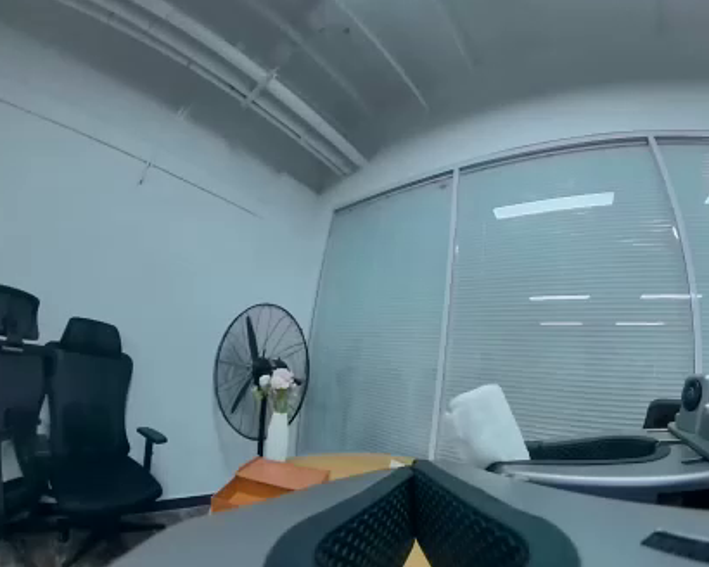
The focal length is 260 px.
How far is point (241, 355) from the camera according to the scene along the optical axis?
162.3cm

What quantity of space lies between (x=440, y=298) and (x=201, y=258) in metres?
1.623

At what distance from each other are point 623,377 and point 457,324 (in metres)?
0.804

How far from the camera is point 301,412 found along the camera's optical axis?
1858 millimetres

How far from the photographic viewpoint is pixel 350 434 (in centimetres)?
147.3

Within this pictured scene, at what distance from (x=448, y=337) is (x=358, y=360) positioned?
2.056 feet

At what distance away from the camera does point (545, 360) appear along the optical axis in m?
0.875

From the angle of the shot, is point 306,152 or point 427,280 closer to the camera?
point 427,280

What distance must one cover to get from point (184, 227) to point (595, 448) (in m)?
2.182

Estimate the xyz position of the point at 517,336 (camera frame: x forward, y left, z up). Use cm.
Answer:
(99.7, -72.5, -22.1)

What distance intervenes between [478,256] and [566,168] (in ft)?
2.319

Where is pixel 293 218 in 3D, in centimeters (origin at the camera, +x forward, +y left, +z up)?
(239.5, 55.0, 57.9)

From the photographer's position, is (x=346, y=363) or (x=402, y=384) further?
(x=346, y=363)

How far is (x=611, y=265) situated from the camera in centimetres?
79.8

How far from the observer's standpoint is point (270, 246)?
2209mm

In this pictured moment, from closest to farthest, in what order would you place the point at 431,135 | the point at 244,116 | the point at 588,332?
the point at 588,332 < the point at 431,135 < the point at 244,116

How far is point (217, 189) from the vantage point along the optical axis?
1946mm

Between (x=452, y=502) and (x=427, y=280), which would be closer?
(x=452, y=502)

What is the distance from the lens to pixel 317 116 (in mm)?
1884

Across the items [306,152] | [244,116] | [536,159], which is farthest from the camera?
[306,152]

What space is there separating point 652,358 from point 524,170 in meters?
1.176

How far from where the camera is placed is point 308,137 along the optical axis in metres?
2.081

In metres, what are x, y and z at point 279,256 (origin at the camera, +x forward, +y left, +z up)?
(2.250, 0.628, 0.229)
